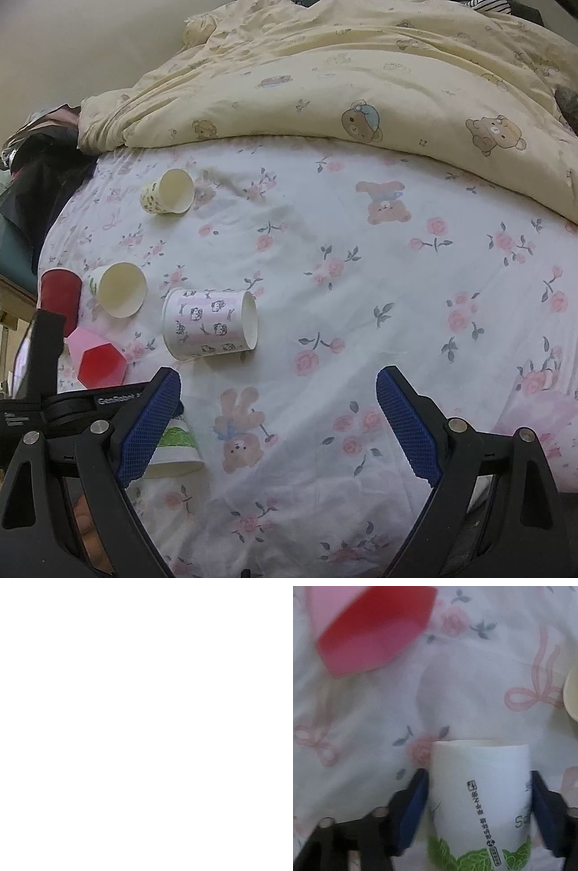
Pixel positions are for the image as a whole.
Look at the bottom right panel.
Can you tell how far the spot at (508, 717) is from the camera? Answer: 12.3 centimetres.
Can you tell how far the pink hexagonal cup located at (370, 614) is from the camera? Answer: 7.1 centimetres.
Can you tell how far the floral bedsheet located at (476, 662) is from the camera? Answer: 12.1 centimetres.
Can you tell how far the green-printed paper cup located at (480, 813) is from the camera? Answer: 8.3 centimetres.
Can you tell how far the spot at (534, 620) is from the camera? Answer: 11.2 centimetres.
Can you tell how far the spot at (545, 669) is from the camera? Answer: 11.6 centimetres.
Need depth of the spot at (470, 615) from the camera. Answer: 11.6 centimetres.
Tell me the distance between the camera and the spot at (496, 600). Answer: 11.2 centimetres.
